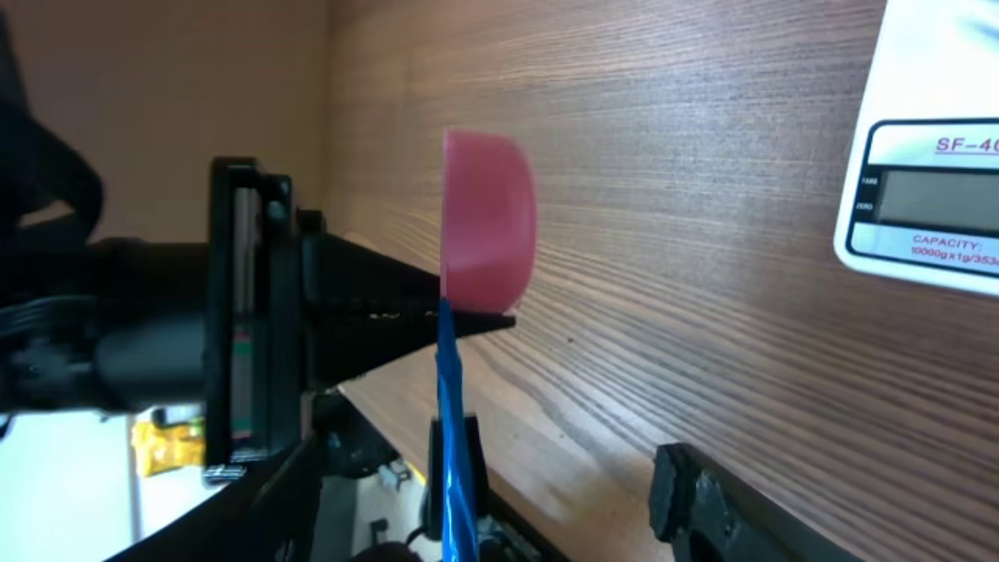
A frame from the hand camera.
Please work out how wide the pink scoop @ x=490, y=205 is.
3.3 cm.
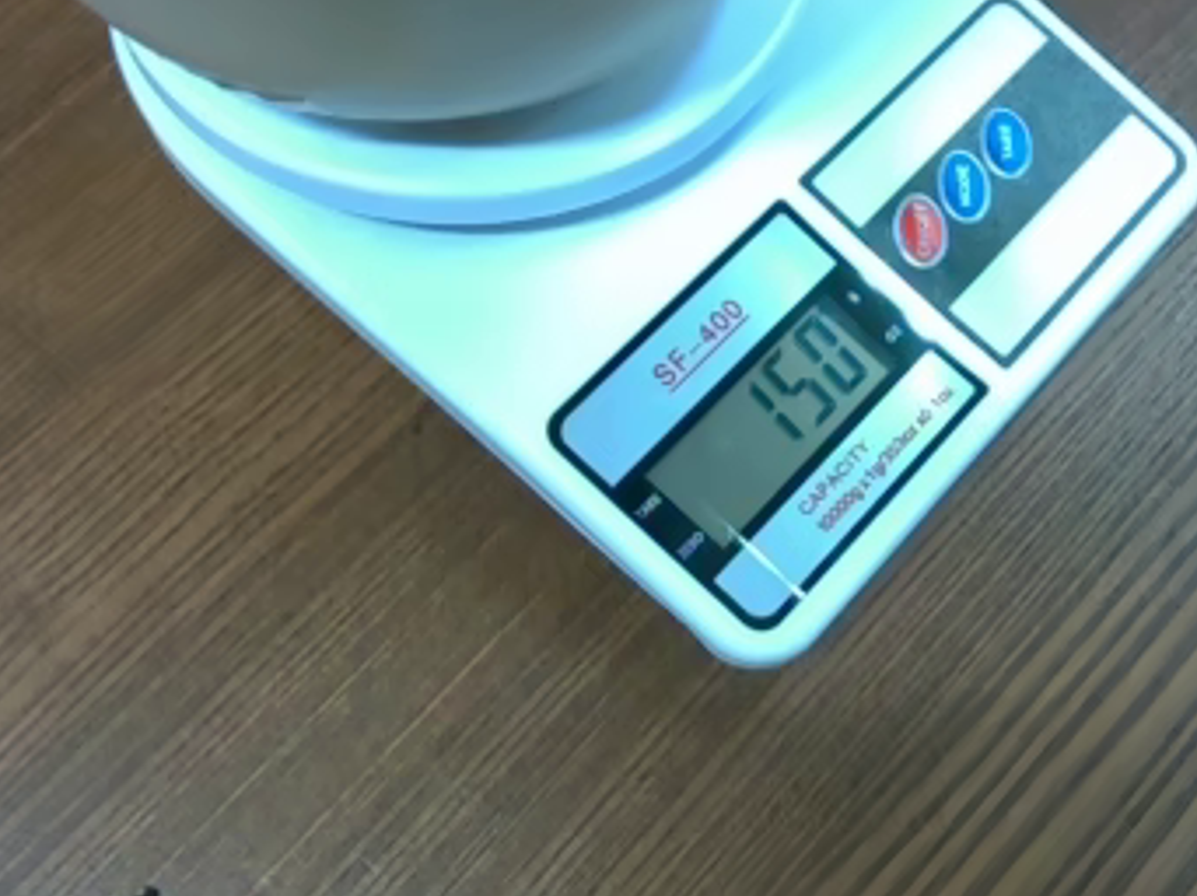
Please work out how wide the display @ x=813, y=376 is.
2.0 cm.
